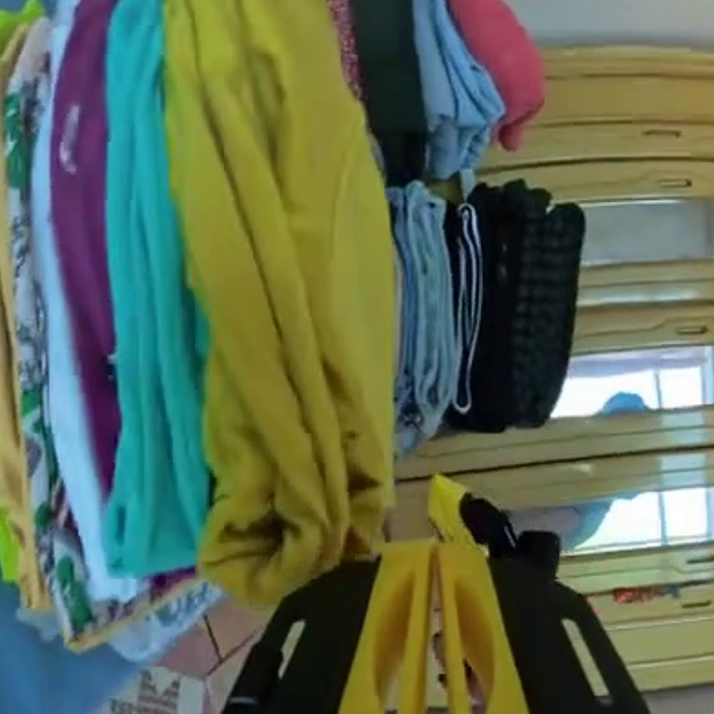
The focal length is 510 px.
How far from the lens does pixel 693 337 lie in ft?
5.71

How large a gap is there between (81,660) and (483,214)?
1.19 m

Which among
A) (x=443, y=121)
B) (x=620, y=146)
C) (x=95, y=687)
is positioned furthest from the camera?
(x=620, y=146)

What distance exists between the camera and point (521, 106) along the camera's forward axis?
1185mm

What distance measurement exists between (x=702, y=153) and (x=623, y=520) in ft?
4.94

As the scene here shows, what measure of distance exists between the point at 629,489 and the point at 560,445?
34.0cm

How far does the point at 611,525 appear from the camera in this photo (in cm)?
187.1

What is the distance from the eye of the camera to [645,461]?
1.78 m

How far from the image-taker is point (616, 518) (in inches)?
73.47

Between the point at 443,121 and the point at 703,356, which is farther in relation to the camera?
the point at 703,356

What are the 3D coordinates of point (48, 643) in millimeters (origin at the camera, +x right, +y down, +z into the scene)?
(-236, 182, 298)

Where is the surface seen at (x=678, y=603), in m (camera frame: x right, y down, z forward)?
(1.382, 0.956, 1.702)

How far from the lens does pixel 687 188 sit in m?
1.65

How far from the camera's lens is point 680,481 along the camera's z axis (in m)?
1.73

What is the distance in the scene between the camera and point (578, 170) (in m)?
1.73

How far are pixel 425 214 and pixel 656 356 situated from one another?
1262 mm

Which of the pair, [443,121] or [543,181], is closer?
[443,121]

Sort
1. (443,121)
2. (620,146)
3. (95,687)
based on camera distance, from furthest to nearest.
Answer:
(620,146), (443,121), (95,687)

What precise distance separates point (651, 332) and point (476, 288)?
1.01 meters

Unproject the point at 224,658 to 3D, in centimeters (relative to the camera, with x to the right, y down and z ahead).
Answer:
(-54.2, 108.5, 166.8)

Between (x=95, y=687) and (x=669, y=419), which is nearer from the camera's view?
(x=95, y=687)

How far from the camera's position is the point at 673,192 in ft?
5.46

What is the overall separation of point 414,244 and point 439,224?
9.0cm
